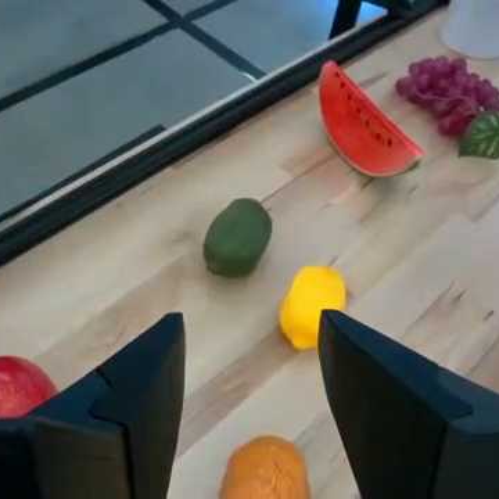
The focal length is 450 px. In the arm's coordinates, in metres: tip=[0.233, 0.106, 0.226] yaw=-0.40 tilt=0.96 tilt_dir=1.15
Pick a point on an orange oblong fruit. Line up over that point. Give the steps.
Orange oblong fruit: at (265, 476)
Where the gripper would land: (213, 482)
Gap right in the image ≈ 0.029 m
Gap up in the image ≈ -0.004 m
Image right, in the arm's axes = (cos(yaw), sin(yaw)) = (cos(-0.40), sin(-0.40)) = (0.921, -0.389)
Image up, in the arm's axes = (-sin(yaw), cos(yaw)) = (0.389, 0.921)
Move = gap right × image right + gap up × image up = 0.029 × (0.921, -0.389) + (-0.004) × (0.389, 0.921) = (0.025, -0.015) m
New position = tip + move = (0.233, 0.106) + (0.025, -0.015) = (0.258, 0.091) m
Distance to move = √(0.025² + (-0.015)²) = 0.029 m
Lined up to begin with (within 0.02 m)? 0.029 ≥ 0.02, so no
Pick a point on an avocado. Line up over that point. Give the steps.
Avocado: at (240, 230)
Where the gripper would land: (213, 482)
Gap right in the image ≈ 0.021 m
Gap up in the image ≈ 0.179 m
Image right, in the arm's axes = (cos(yaw), sin(yaw)) = (cos(-0.40), sin(-0.40)) = (0.921, -0.389)
Image up, in the arm's axes = (-sin(yaw), cos(yaw)) = (0.389, 0.921)
Move = gap right × image right + gap up × image up = 0.021 × (0.921, -0.389) + 0.179 × (0.389, 0.921) = (0.089, 0.157) m
New position = tip + move = (0.233, 0.106) + (0.089, 0.157) = (0.322, 0.263) m
Distance to move = √(0.089² + 0.157²) = 0.180 m
Lined up to begin with (within 0.02 m)? 0.180 ≥ 0.02, so no
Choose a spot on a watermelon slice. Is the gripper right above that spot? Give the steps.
Watermelon slice: at (369, 140)
Where the gripper would land: (213, 482)
Gap right in the image ≈ 0.149 m
Gap up in the image ≈ 0.291 m
Image right, in the arm's axes = (cos(yaw), sin(yaw)) = (cos(-0.40), sin(-0.40)) = (0.921, -0.389)
Image up, in the arm's axes = (-sin(yaw), cos(yaw)) = (0.389, 0.921)
Move = gap right × image right + gap up × image up = 0.149 × (0.921, -0.389) + 0.291 × (0.389, 0.921) = (0.250, 0.210) m
New position = tip + move = (0.233, 0.106) + (0.250, 0.210) = (0.483, 0.316) m
Distance to move = √(0.250² + 0.210²) = 0.326 m
Lined up (within 0.02 m)? 0.326 ≥ 0.02, so no
